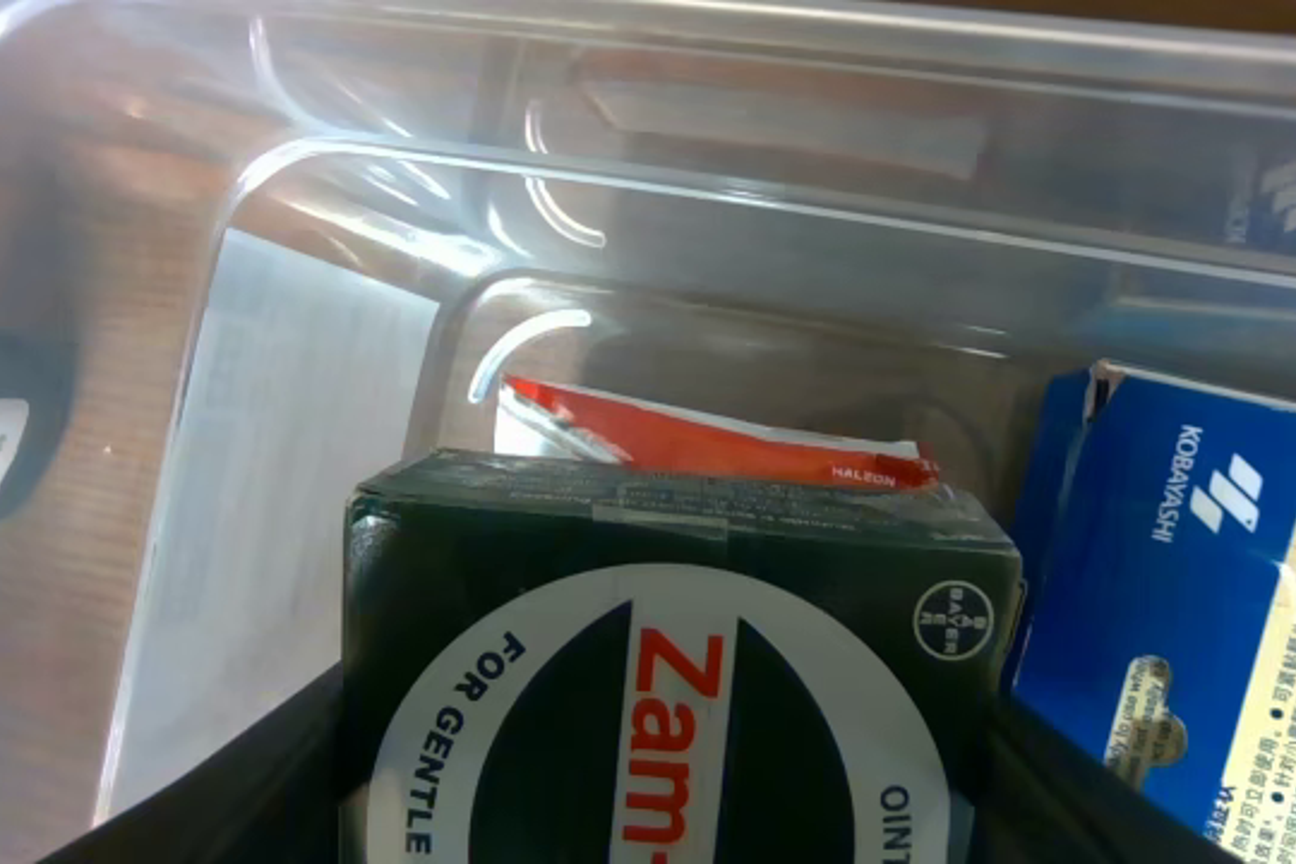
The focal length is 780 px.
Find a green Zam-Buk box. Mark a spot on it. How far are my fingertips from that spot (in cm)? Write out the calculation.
Where the fingertips would meet: pixel (660, 715), depth: about 9.5 cm
Green Zam-Buk box: pixel (673, 661), depth: about 7.2 cm
Forward = object depth - fingertip depth = 7.2 - 9.5 = -2.3 cm
Right of the fingertips: about 0.1 cm
Down from the fingertips: about -1.3 cm
Distance = sqrt(forward^2 + right^2 + down^2) = sqrt((-2.3)^2 + 0.1^2 + (-1.3)^2) = 2.6 cm
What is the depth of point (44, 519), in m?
0.189
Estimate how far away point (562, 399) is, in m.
0.122
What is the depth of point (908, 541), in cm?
7.1
